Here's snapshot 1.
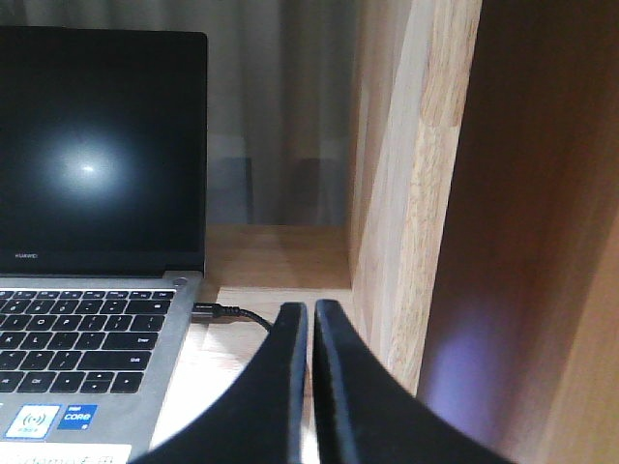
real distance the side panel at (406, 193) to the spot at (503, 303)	0.212 m
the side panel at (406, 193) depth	0.218 m
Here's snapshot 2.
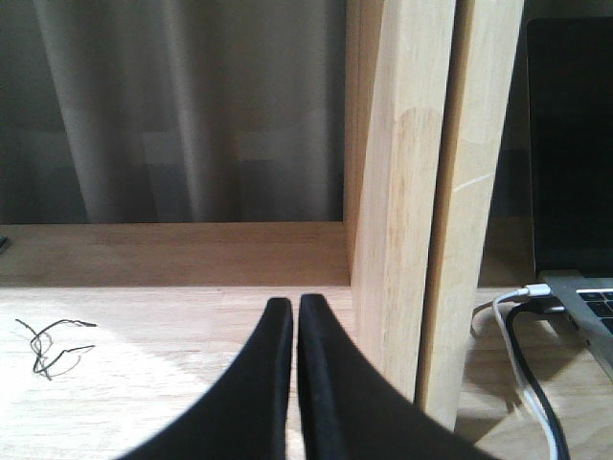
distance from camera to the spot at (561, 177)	0.411 m
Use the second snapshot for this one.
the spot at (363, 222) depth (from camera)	0.302 m
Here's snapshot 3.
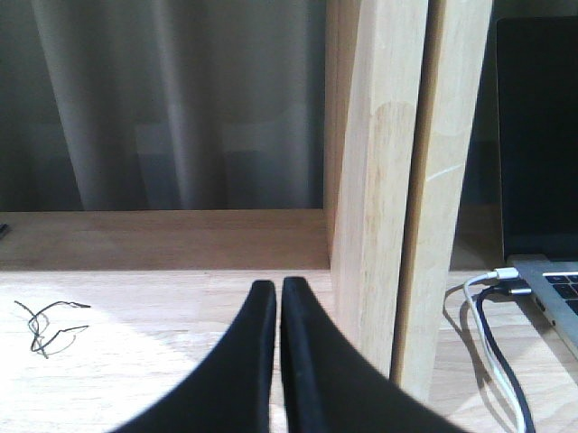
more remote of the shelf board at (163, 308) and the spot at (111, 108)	The spot at (111, 108)
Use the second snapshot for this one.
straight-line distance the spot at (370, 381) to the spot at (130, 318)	0.356 m
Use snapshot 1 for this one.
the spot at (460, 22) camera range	0.180 m
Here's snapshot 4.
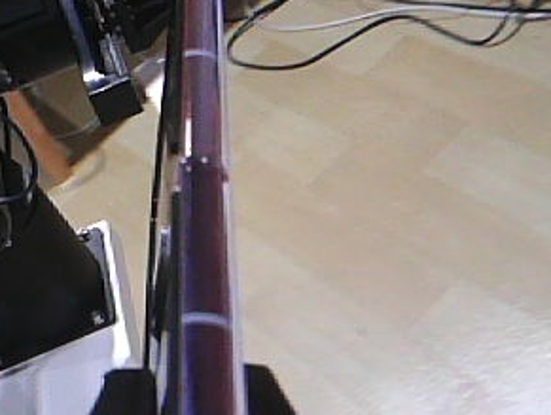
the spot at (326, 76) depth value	1.790 m
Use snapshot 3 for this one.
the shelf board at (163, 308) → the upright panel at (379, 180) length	0.260 m
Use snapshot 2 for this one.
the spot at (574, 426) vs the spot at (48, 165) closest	The spot at (574, 426)
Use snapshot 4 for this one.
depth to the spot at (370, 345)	1.391 m
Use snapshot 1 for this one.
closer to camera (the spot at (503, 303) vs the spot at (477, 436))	The spot at (503, 303)
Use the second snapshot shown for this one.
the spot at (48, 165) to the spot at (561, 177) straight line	0.571 m
